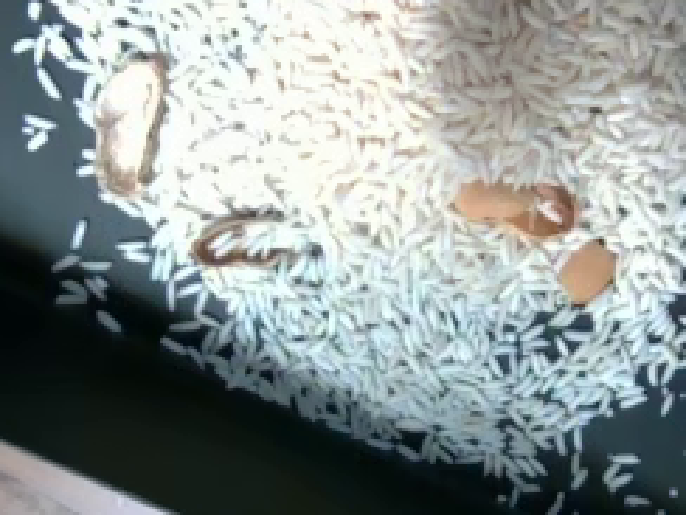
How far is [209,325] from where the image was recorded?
0.684 ft

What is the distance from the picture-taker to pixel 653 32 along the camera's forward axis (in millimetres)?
178

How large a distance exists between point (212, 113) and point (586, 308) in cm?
8.9

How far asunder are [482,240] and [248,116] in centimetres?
5.4

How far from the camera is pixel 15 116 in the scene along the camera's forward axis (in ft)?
0.65

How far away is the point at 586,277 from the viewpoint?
19.5cm

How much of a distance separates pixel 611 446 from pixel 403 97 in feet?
0.31

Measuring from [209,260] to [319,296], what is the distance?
0.03m

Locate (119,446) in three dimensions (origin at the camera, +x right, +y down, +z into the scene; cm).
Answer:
(-4.4, 3.8, 18.6)

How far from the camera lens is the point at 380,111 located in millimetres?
188

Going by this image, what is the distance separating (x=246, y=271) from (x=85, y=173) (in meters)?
0.04

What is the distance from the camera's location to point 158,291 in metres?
0.21

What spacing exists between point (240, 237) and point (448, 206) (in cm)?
4.5

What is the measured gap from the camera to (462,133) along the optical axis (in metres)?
0.19

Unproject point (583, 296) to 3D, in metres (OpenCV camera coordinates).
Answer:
(0.053, 0.009, 0.196)

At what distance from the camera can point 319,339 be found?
0.21m

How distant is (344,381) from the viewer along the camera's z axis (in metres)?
0.21

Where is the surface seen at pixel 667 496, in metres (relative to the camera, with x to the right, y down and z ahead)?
(0.079, 0.058, 0.210)

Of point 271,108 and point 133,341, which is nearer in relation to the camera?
point 271,108
